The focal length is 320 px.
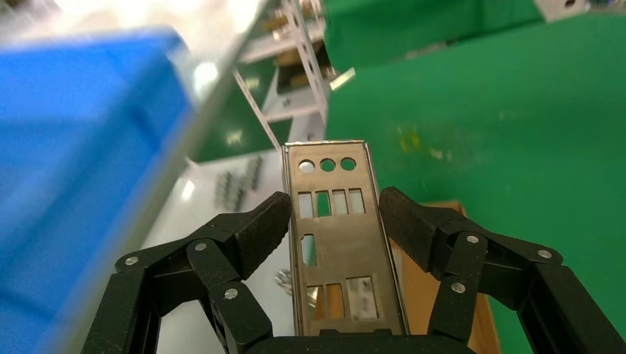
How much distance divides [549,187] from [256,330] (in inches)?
17.07

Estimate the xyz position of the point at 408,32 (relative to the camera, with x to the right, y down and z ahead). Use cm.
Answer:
(31.3, -48.9, 105.4)

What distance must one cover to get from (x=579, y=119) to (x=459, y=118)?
0.152m

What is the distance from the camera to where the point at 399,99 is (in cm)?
58.1

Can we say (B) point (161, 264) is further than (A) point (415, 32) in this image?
No

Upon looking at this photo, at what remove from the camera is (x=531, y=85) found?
0.502 meters

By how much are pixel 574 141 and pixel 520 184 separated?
0.324 feet

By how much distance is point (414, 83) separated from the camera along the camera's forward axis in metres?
0.596

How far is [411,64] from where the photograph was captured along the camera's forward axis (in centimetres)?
63.8

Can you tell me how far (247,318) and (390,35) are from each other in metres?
1.151

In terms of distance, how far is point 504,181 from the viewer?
0.413 m

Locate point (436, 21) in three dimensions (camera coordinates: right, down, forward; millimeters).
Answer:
(391, -510, 1015)

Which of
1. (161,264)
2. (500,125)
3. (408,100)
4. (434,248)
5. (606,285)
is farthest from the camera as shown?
(408,100)

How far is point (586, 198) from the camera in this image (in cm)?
36.7

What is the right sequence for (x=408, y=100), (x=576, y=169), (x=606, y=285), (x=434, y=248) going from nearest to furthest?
(x=434, y=248)
(x=606, y=285)
(x=576, y=169)
(x=408, y=100)

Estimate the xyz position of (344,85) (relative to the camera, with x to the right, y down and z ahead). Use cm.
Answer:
(6.4, -20.0, 67.0)

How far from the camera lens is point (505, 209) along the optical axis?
0.389 metres

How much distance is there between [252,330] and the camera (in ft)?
0.257

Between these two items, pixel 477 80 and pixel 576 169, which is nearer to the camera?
pixel 576 169

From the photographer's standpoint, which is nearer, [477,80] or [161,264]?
[161,264]

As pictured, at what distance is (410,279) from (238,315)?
0.320m

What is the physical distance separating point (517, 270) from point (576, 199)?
35.5 cm

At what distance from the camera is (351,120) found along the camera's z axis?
58.7 cm
